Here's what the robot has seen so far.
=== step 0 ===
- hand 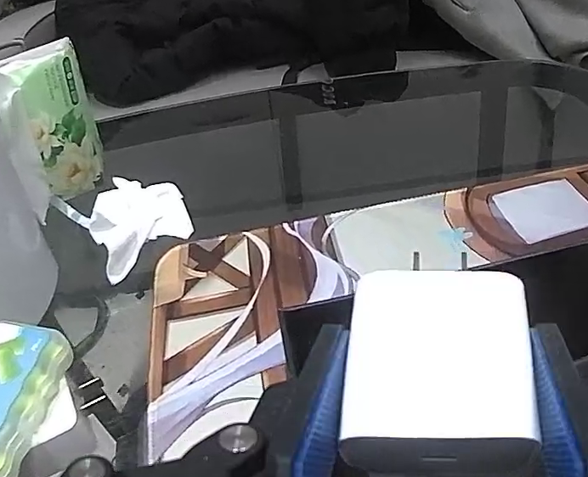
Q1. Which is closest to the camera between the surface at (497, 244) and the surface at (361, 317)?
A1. The surface at (361, 317).

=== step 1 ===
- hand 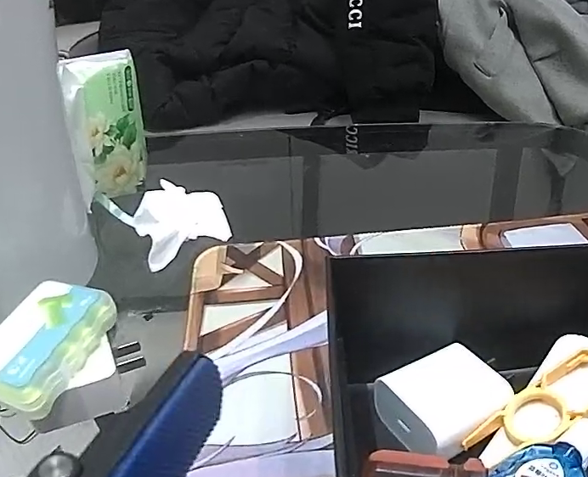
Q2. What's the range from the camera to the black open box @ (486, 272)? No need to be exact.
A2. 20 centimeters.

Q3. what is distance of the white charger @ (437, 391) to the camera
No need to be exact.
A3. 19 centimeters.

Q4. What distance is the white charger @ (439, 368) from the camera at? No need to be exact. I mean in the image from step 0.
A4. 10 centimeters.

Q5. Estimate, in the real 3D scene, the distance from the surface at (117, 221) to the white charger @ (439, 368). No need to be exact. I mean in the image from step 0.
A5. 28 centimeters.

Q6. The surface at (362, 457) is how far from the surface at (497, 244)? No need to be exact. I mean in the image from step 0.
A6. 21 centimeters.

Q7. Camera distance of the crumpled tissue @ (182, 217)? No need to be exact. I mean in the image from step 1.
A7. 37 centimeters.

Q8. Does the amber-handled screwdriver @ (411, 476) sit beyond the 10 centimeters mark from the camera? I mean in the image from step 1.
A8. Yes.

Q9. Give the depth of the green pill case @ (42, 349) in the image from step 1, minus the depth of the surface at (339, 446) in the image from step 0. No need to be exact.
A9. 12 centimeters.

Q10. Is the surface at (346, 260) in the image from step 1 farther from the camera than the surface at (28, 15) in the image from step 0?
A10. No.

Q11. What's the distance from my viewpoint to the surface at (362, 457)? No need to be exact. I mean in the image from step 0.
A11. 10 centimeters.

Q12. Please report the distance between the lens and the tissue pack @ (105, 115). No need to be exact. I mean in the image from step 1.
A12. 40 centimeters.

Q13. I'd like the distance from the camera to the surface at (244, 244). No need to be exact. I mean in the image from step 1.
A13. 36 centimeters.

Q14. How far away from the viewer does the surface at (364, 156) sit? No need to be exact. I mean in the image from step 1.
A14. 51 centimeters.

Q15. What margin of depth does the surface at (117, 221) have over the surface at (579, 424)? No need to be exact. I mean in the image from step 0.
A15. 26 centimeters.

